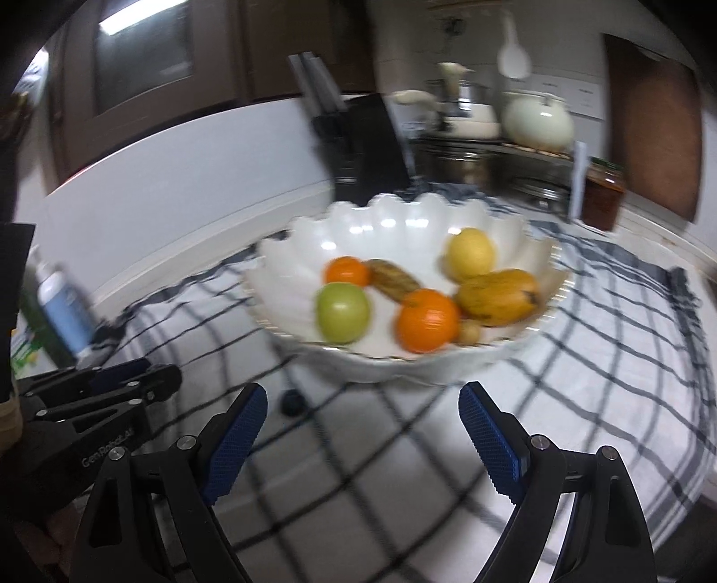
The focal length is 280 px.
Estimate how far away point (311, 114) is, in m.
0.436
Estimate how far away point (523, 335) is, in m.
0.133
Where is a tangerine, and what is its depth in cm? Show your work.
Location: (426, 322)
Edge pixels: (397, 317), (458, 326)
Apparent size = √((458 − 397)² + (326 − 317)²) = 62 px
True size ≈ 4.5 cm
Distance from the camera = focal length × true size ÷ apparent size = 280 × 4.5 ÷ 62 = 20.3 cm
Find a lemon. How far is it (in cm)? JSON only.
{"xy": [469, 251], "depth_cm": 24.4}
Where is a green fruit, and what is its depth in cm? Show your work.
Location: (342, 304)
Edge pixels: (316, 313), (370, 313)
Apparent size = 370 − 316 = 54 px
True size ≈ 4.1 cm
Distance from the camera = focal length × true size ÷ apparent size = 280 × 4.1 ÷ 54 = 21.3 cm
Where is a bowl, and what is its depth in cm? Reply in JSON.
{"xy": [404, 233], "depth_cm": 34.1}
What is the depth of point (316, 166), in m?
0.502
